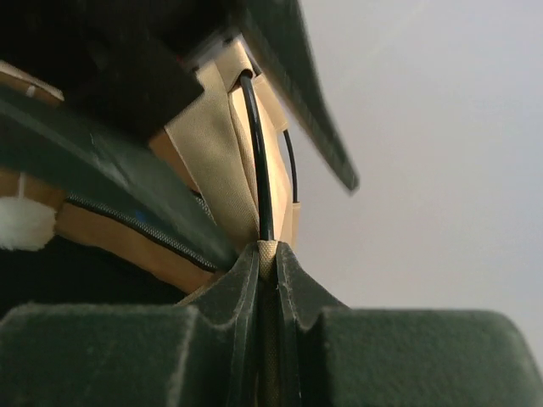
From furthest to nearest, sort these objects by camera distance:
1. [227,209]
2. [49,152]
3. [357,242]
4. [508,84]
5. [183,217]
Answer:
[357,242] > [508,84] > [227,209] > [183,217] > [49,152]

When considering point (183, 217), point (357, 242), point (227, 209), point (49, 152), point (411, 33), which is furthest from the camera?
point (357, 242)

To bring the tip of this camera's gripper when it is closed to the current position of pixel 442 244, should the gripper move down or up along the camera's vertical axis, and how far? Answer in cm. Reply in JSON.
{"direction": "down", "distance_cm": 3.8}

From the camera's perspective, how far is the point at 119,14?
100 mm

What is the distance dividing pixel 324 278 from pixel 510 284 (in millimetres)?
295

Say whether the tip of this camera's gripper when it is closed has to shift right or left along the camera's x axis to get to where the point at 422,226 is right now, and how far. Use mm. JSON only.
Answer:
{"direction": "right", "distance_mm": 236}

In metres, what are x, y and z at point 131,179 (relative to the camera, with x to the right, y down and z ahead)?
(-0.045, -0.009, 0.107)

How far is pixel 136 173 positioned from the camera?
4.32 inches

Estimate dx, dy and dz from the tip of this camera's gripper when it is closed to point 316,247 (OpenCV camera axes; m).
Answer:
(0.087, 0.058, 0.495)

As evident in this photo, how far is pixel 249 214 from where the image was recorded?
0.147 meters

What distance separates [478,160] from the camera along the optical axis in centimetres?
46.3

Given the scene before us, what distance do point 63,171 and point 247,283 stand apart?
0.064 m

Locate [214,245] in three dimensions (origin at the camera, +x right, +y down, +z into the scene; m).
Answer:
(-0.022, 0.014, 0.126)

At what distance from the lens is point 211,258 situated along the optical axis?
12.4cm

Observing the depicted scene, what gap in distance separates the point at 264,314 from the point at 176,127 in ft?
0.316

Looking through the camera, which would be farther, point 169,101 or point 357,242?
point 357,242

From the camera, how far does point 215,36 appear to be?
0.116 metres

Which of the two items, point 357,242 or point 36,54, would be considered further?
point 357,242

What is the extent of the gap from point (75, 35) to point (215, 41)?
0.046 metres

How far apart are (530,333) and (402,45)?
1.472ft

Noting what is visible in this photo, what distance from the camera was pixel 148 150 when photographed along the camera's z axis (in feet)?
0.414

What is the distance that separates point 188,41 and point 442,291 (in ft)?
1.718

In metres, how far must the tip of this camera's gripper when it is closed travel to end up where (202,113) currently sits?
0.071

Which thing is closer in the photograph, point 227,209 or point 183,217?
point 183,217

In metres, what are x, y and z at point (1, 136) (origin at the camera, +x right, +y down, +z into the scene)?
(-0.072, -0.019, 0.087)

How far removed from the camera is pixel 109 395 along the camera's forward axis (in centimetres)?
2.9

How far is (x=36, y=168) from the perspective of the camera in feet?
0.316
